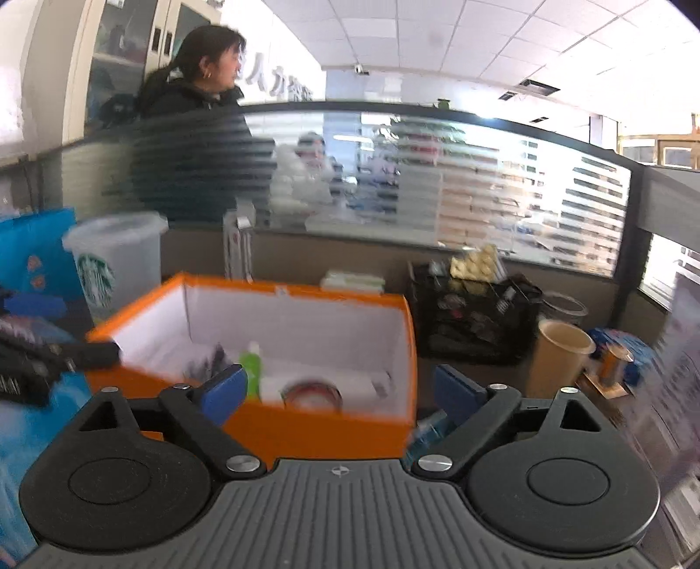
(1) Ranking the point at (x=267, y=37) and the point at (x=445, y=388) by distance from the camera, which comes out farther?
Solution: the point at (x=267, y=37)
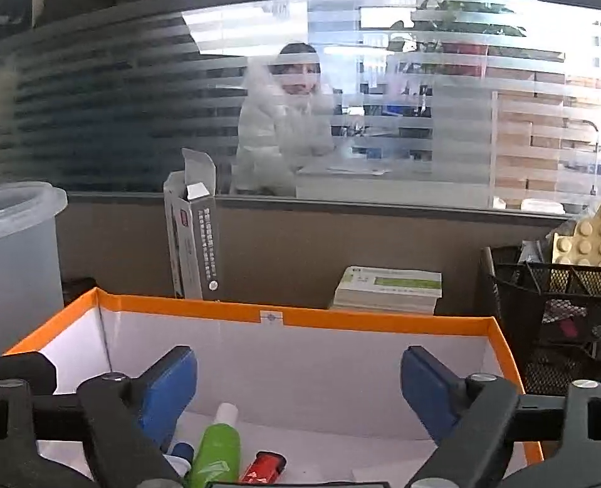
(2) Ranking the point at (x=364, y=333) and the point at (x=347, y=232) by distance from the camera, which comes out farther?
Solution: the point at (x=347, y=232)
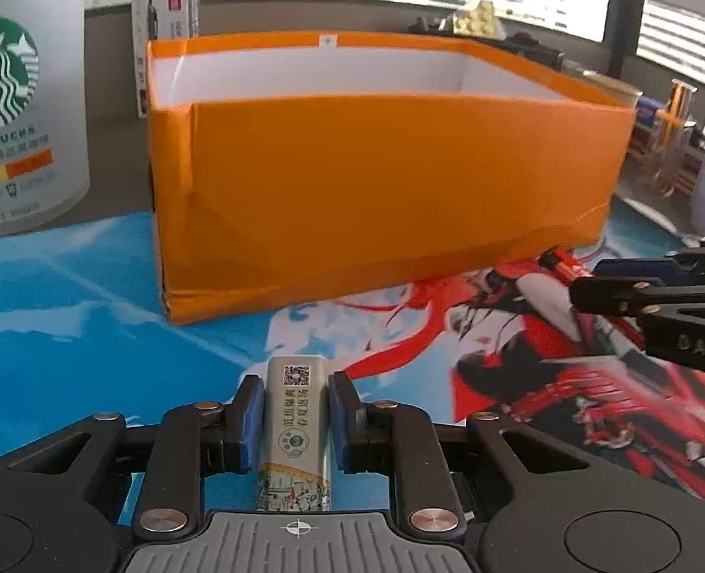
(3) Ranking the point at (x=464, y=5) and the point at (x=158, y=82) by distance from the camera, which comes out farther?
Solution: the point at (x=464, y=5)
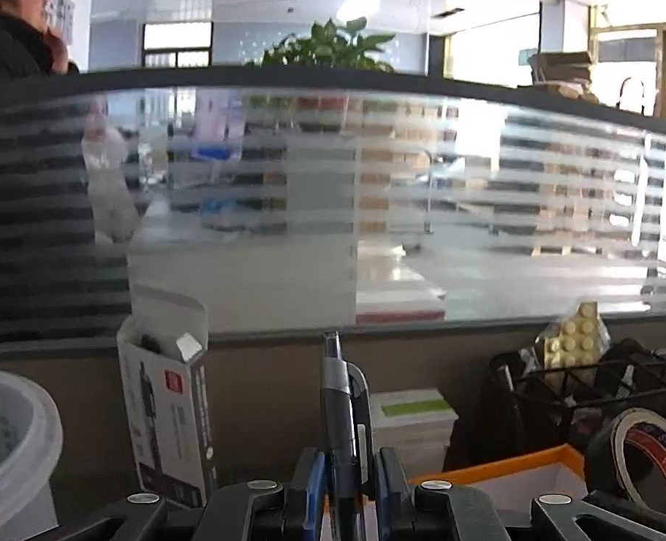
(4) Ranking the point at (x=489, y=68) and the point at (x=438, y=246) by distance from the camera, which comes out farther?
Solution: the point at (x=489, y=68)
